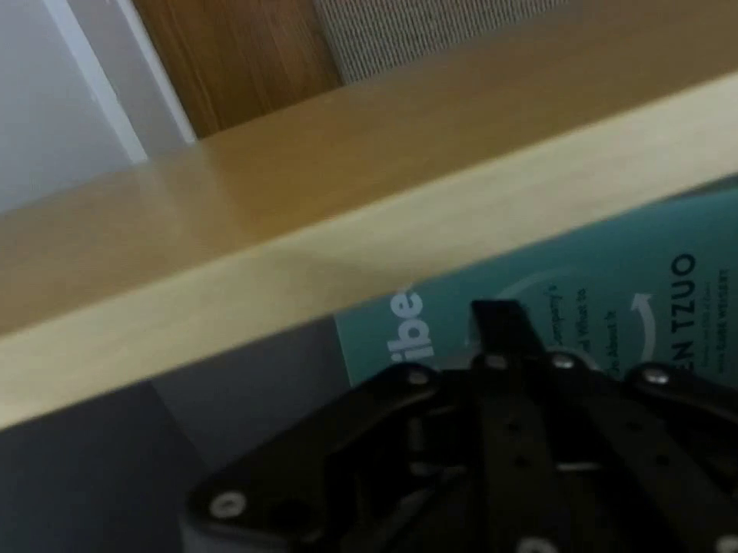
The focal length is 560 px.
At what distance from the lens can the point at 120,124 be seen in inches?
25.30

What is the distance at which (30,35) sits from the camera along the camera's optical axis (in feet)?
1.81

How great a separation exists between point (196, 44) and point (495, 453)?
2.620 ft

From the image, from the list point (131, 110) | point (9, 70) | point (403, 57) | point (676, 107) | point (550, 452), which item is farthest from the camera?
point (403, 57)

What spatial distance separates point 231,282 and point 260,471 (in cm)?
4.5

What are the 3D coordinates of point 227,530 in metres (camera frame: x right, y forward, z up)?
(-0.020, 0.081, -0.036)

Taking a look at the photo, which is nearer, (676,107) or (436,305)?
(676,107)

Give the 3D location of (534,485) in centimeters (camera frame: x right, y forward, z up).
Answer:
(2.4, 8.0, -3.0)

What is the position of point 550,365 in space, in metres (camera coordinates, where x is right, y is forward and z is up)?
(0.041, 0.125, -0.020)

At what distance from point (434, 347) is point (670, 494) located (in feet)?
0.71

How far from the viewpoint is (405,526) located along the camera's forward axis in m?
0.09

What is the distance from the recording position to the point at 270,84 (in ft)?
2.59

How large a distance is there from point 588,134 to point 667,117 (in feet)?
0.05

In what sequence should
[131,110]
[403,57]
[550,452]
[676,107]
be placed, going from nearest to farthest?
[550,452] → [676,107] → [131,110] → [403,57]

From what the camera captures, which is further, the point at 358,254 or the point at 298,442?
the point at 358,254

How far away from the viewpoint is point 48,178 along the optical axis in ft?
1.70

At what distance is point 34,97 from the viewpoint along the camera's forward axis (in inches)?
20.84

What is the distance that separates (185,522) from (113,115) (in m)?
0.65

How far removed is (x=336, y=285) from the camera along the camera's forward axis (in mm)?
126

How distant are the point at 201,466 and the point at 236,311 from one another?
0.771ft

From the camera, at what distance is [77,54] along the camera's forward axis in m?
0.61

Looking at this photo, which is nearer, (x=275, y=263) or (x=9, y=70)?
(x=275, y=263)

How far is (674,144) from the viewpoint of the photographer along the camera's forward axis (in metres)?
0.12
